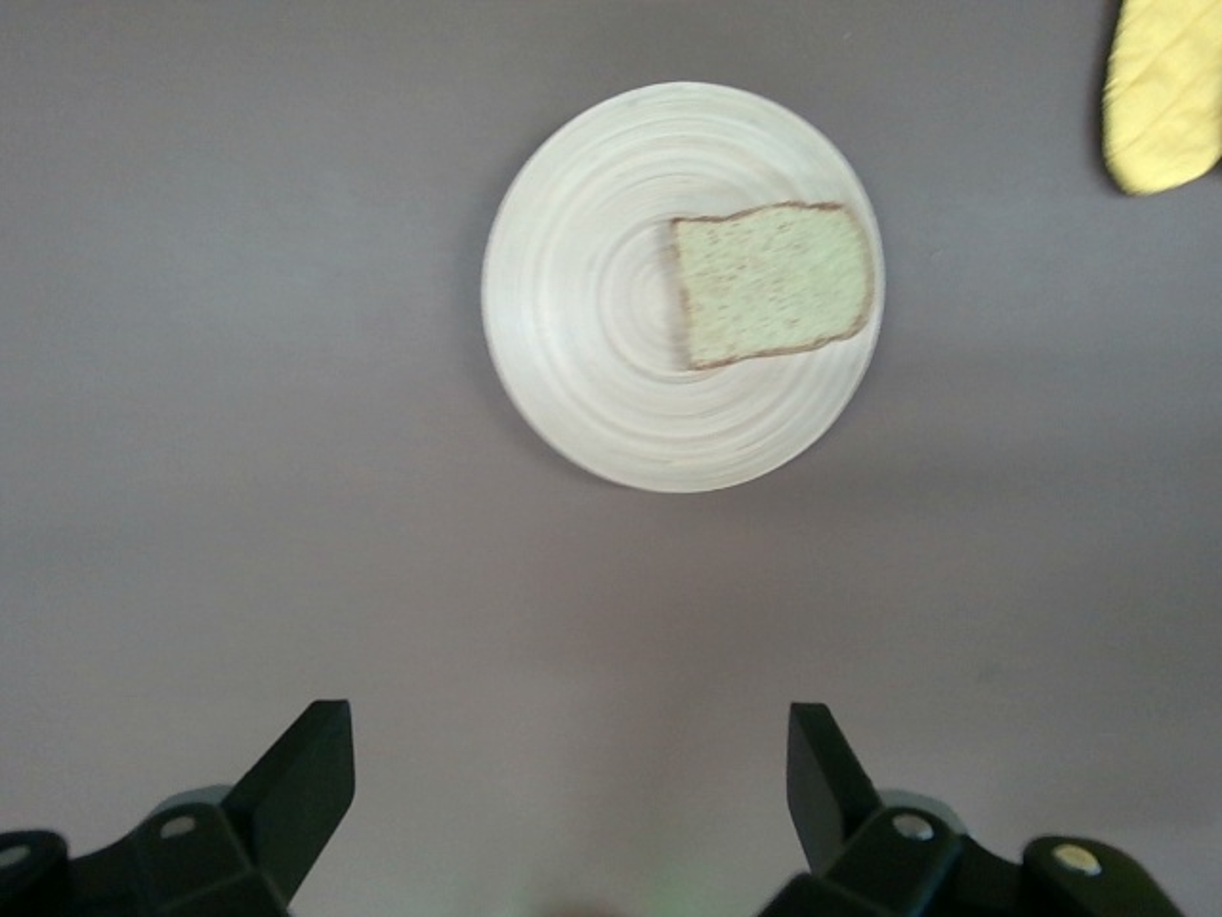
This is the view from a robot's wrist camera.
Is the plate small enough across to fit a 5 inches opening? Write 1 for yes and 0 for no.
0

Is the bread at (778,276) small enough across to fit a 8.4 inches opening? Write 1 for yes and 0 for no.
1

What is the direct line distance between the plate at (583,314) and the bread at (778,276) in inches?
6.0 inches

Estimate the distance between the camera and the darker crust at (787,205). (in inches)
21.5 inches

Tell me how far into the scene the bread at (778,276) sits, measured from the camera. (in inches)
21.9 inches

